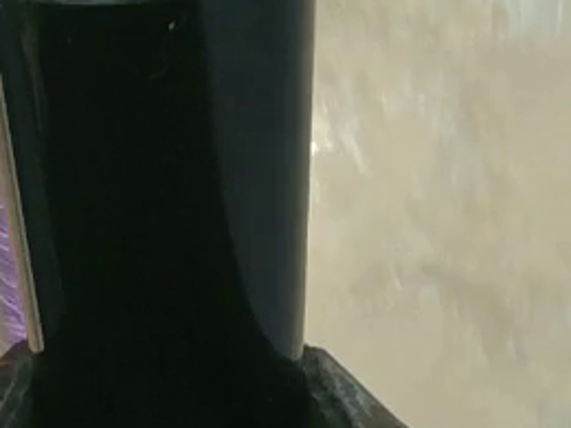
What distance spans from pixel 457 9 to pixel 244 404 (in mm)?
256

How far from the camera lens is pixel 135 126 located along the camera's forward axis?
89 mm

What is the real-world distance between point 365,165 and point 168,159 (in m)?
0.248

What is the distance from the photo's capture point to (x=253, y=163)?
0.097m

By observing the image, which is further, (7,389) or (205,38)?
(7,389)

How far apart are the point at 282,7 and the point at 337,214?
24.6cm

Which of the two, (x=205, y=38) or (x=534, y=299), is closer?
(x=205, y=38)

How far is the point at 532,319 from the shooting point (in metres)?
0.354

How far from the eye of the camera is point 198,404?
0.107 m

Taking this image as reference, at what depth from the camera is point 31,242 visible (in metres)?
0.102

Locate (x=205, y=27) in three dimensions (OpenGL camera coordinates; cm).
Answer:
(-0.7, 1.7, -8.6)

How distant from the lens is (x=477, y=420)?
13.88 inches

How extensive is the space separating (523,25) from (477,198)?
0.062 meters

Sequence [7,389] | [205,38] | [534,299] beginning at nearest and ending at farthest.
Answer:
1. [205,38]
2. [7,389]
3. [534,299]

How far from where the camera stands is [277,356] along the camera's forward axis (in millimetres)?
112

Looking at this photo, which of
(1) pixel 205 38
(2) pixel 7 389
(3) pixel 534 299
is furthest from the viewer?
(3) pixel 534 299

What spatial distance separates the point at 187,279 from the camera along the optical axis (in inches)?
3.90

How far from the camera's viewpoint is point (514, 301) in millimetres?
352

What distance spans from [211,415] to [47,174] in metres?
0.034

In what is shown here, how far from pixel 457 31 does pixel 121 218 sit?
0.264m

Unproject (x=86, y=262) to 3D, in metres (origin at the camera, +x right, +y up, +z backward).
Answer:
(-0.021, -0.005, -0.098)

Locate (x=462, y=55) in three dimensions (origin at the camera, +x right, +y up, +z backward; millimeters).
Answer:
(60, 55, -341)
